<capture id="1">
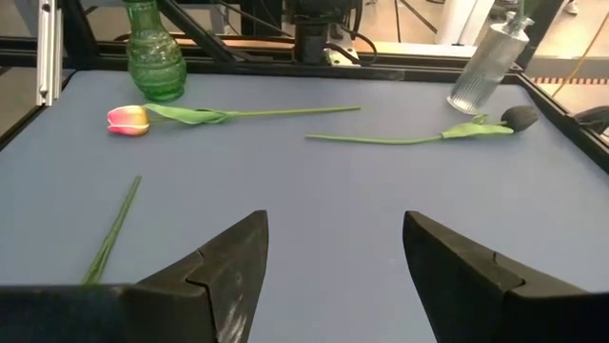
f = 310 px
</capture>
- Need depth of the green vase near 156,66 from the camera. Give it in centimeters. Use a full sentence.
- The green vase near 156,66 sits 39.7 centimetres from the camera.
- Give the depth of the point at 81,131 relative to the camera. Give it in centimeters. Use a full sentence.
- The distance from the camera to the point at 81,131 is 37.4 centimetres.
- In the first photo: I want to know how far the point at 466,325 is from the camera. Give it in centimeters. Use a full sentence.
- The z-distance from the camera to the point at 466,325 is 6.9 centimetres.
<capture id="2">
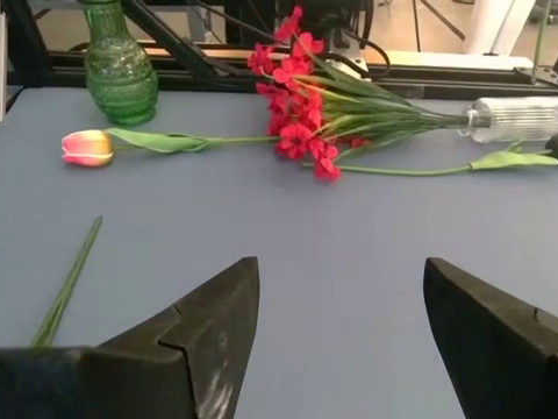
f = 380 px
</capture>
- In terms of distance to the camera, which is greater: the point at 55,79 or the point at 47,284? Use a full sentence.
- Given the point at 55,79 and the point at 47,284, the farther one from the lens is the point at 55,79.
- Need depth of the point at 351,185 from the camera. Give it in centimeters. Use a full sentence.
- From the viewpoint of this photo, the point at 351,185 is 37.6 centimetres away.
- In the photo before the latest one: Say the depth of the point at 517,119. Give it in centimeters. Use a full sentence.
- In camera coordinates, the point at 517,119 has a depth of 41.9 centimetres.
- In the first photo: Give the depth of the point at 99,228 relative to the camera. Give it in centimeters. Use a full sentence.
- The camera's distance to the point at 99,228 comes out to 27.9 centimetres.
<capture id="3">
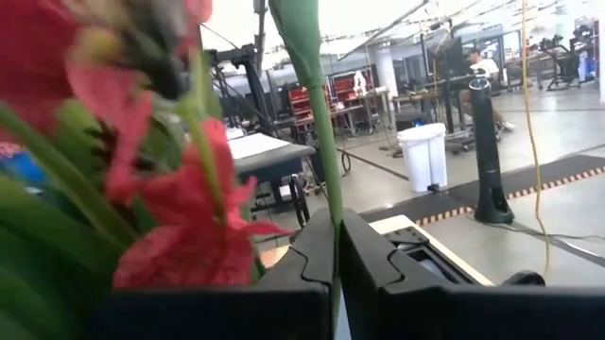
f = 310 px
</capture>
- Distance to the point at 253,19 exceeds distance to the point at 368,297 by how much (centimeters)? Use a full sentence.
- The difference in camera distance, the point at 253,19 minus the point at 368,297, is 323.0 centimetres.
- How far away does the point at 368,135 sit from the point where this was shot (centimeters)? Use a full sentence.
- The depth of the point at 368,135 is 488.7 centimetres.
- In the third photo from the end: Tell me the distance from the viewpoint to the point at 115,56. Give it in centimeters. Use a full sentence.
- The point at 115,56 is at a depth of 49.6 centimetres.
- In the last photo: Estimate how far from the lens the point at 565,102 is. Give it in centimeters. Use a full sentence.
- The picture puts the point at 565,102 at a depth of 425.8 centimetres.
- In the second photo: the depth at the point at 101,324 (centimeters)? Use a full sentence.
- The range from the camera to the point at 101,324 is 26.6 centimetres.
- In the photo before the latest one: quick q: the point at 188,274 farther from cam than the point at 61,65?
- No.
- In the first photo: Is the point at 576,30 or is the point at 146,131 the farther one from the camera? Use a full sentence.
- Comparing how far the point at 576,30 and the point at 146,131 are from the camera, the farther is the point at 576,30.
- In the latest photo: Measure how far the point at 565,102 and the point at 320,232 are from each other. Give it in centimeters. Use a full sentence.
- The distance separating the point at 565,102 and the point at 320,232 is roughly 563.6 centimetres.
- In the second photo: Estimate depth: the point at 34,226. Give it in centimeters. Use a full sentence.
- The point at 34,226 has a depth from the camera of 33.3 centimetres.
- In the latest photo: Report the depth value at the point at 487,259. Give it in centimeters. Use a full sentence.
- The camera sees the point at 487,259 at a depth of 186.0 centimetres.
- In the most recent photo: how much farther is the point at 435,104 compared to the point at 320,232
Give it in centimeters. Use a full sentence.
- Along the optical axis, the point at 435,104 is offset behind the point at 320,232 by 405.9 centimetres.
